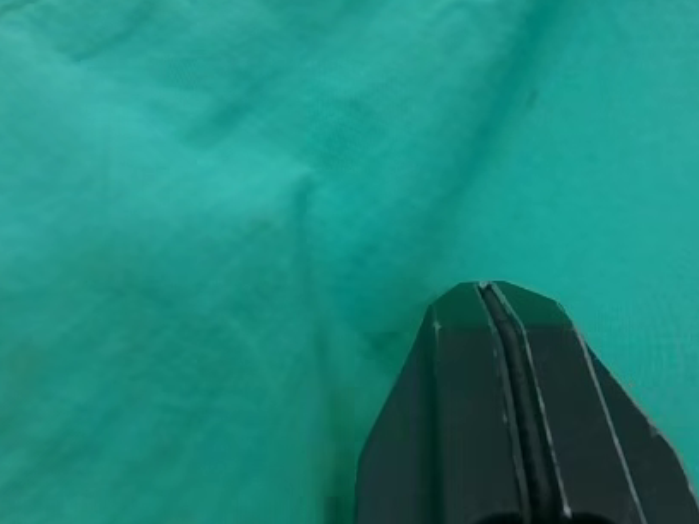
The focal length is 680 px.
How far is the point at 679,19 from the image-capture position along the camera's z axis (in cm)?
11.4

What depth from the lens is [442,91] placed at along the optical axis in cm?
10.1

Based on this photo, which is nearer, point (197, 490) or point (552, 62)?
point (197, 490)

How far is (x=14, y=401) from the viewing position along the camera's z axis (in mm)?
71

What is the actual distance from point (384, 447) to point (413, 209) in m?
0.039

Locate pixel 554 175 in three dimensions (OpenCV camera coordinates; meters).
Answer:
(0.032, -0.013, 0.103)

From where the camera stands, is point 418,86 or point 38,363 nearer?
point 38,363

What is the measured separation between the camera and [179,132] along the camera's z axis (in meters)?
0.088

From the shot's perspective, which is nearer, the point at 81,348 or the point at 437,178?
the point at 81,348

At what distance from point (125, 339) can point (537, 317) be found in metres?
0.044

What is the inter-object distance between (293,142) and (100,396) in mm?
41

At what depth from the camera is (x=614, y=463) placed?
0.059m

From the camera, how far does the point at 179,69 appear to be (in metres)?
0.093

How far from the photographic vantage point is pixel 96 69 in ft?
0.295

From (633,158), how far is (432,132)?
3.4cm

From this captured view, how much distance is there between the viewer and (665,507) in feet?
0.184

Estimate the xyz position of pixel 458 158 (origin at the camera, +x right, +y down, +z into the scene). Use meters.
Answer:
(0.016, -0.015, 0.100)

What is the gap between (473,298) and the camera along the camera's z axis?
0.260 feet

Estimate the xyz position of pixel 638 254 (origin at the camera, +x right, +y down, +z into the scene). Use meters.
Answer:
(0.044, -0.001, 0.099)

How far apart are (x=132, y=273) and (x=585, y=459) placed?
5.0cm

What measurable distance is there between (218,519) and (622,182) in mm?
76
